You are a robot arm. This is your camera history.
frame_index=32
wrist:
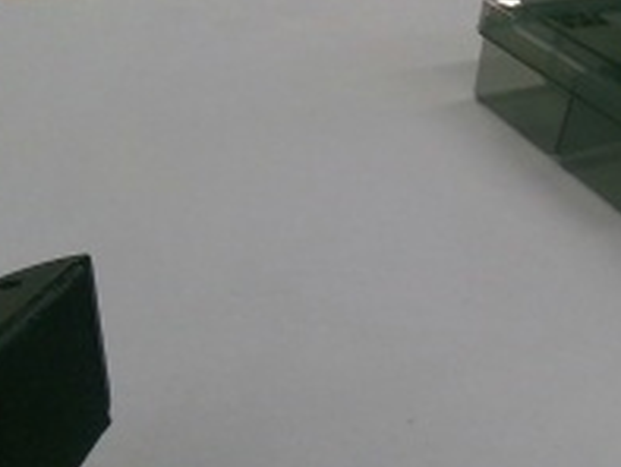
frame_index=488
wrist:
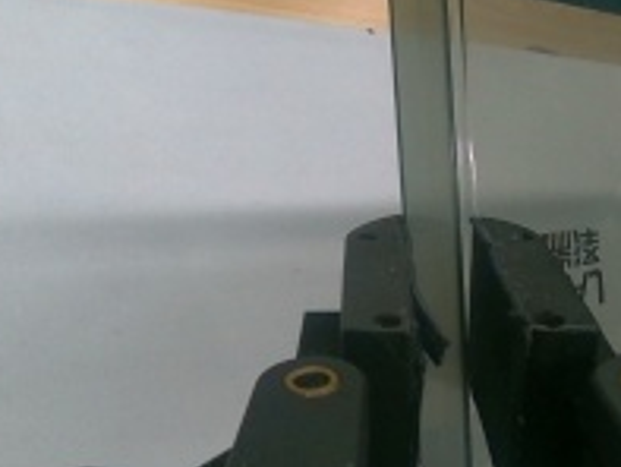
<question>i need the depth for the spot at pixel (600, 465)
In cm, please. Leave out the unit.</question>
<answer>6.6</answer>
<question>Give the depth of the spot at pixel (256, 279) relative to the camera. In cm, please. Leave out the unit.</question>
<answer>16.0</answer>
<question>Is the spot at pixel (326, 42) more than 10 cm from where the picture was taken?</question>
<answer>yes</answer>
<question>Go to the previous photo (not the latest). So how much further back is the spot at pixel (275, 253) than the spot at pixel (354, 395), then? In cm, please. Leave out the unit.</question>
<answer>4.8</answer>
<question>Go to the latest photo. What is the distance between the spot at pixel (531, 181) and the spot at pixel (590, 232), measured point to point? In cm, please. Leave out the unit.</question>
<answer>2.5</answer>
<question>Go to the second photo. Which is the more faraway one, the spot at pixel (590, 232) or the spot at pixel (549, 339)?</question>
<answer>spot at pixel (590, 232)</answer>
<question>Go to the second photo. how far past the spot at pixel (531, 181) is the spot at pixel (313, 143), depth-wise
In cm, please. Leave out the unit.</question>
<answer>7.4</answer>
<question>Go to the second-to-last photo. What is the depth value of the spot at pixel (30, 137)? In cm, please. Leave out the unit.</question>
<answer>28.7</answer>
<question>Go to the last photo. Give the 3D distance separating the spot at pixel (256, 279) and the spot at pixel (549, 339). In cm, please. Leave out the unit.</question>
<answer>9.5</answer>
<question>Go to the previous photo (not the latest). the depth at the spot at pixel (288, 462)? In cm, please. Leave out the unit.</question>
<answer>16.9</answer>
